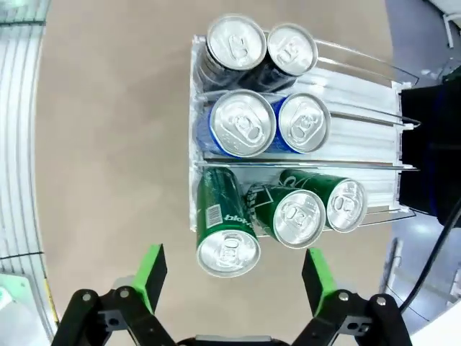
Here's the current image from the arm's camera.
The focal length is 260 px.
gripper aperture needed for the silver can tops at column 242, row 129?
5.1 centimeters
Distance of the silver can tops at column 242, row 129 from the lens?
19.3 centimeters
